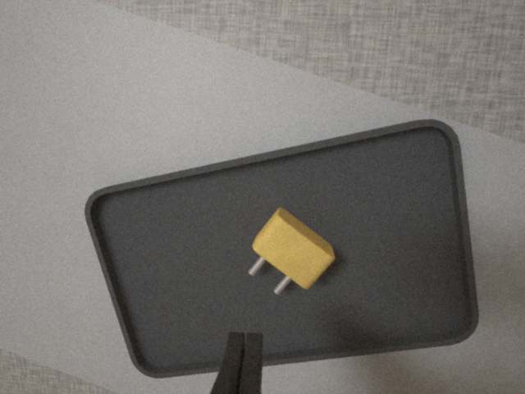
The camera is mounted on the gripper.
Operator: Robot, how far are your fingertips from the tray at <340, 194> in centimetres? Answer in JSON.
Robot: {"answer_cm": 10.6}
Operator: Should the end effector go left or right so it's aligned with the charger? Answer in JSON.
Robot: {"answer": "right"}
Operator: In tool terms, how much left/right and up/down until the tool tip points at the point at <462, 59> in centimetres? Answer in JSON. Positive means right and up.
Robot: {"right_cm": 11.0, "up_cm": 11.5}
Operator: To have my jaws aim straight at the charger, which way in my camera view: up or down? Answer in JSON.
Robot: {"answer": "up"}
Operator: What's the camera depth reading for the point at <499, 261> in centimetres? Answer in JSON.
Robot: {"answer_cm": 19.5}
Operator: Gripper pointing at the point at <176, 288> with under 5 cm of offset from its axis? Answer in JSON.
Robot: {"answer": false}
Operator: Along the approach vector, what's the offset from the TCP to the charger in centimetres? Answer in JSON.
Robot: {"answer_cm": 6.2}
